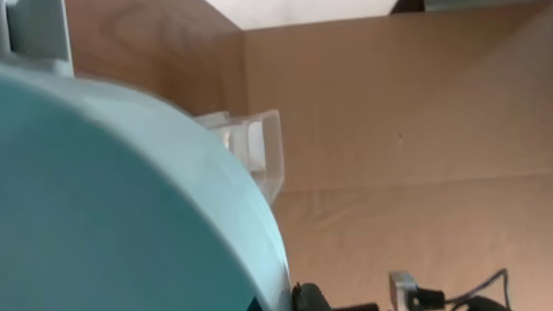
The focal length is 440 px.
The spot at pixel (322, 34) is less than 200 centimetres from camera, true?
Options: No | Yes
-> Yes
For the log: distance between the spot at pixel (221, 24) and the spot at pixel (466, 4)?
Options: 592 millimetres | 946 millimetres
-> 592 millimetres
